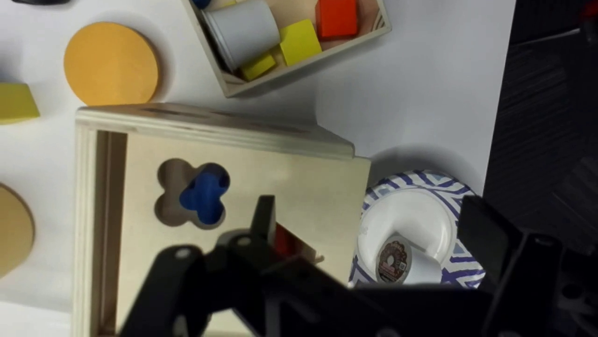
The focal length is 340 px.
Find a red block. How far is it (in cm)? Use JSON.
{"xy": [337, 25], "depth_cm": 26.9}
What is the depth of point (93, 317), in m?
0.181
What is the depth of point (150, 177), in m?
0.170
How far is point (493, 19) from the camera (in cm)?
31.5
